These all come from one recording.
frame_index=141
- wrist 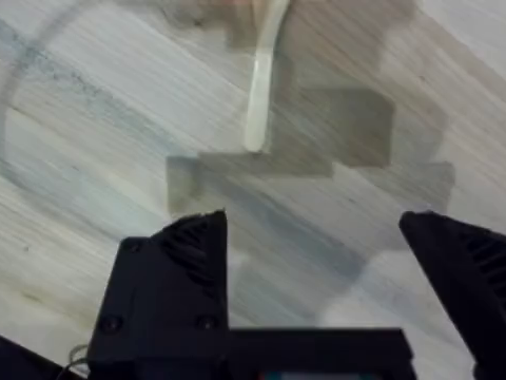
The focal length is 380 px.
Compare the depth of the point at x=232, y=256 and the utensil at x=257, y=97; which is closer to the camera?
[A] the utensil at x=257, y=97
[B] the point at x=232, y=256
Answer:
A
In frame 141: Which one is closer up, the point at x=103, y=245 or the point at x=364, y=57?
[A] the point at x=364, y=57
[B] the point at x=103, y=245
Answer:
A
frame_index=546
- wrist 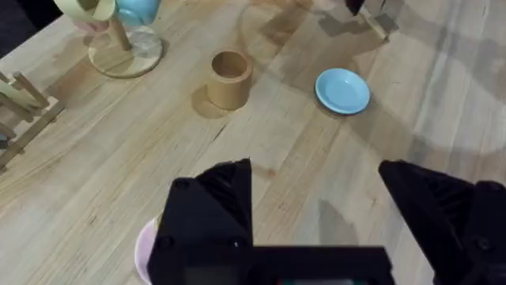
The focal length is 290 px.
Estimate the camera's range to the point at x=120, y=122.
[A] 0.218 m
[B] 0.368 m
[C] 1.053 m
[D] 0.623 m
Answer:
B
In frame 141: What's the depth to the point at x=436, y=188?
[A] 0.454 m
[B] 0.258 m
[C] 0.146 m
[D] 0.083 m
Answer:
B
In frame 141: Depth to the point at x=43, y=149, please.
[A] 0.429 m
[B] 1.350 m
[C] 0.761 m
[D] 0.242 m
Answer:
D
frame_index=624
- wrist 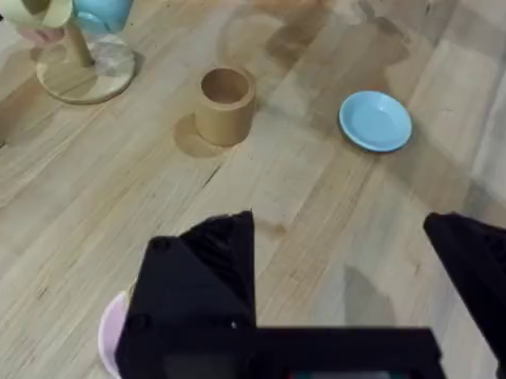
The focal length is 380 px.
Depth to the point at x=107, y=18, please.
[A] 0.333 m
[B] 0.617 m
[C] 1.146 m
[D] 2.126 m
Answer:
A
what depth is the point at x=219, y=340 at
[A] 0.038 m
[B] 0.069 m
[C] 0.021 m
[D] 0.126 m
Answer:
D
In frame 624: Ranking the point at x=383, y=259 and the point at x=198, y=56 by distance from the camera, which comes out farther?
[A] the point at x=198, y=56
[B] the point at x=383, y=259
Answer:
A
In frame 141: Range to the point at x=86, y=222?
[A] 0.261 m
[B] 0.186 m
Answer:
A
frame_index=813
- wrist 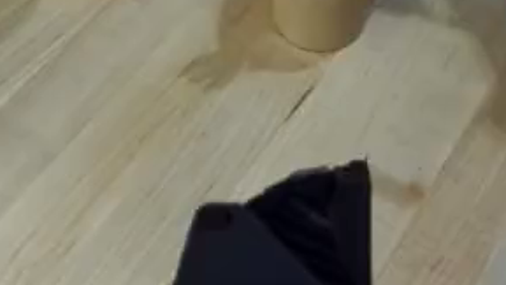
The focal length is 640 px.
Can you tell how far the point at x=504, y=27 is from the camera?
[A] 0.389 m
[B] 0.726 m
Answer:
A
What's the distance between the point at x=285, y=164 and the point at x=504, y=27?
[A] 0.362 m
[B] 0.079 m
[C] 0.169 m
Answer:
C
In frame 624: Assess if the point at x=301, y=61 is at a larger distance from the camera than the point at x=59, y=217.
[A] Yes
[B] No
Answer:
A
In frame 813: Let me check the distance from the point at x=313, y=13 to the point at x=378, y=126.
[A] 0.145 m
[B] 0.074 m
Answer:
B
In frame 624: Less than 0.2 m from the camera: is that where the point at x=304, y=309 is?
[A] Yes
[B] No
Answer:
B
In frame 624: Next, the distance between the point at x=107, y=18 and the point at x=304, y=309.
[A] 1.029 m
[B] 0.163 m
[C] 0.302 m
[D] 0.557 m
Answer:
C
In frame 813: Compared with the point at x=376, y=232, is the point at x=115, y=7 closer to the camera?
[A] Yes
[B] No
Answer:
B
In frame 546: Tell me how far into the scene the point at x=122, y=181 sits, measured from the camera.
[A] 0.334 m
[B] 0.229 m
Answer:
A
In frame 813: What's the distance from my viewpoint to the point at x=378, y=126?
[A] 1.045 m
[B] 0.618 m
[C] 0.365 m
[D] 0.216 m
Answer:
C
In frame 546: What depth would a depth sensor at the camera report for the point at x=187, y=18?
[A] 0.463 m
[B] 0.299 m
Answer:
A
